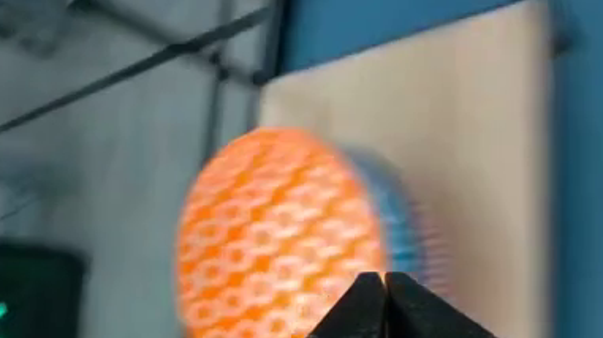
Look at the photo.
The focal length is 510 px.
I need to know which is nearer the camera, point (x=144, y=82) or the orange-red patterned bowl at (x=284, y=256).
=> the orange-red patterned bowl at (x=284, y=256)
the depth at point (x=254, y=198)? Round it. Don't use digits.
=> twenty centimetres
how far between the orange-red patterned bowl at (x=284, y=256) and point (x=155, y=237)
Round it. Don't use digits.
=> one hundred ninety-nine centimetres
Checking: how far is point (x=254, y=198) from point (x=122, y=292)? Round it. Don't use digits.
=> two hundred eighteen centimetres
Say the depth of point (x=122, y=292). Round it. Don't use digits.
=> two hundred nineteen centimetres
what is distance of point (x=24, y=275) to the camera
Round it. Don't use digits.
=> two hundred thirty-five centimetres
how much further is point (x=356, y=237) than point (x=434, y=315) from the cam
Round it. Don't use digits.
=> nine centimetres
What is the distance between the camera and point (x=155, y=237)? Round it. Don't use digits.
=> two hundred eight centimetres
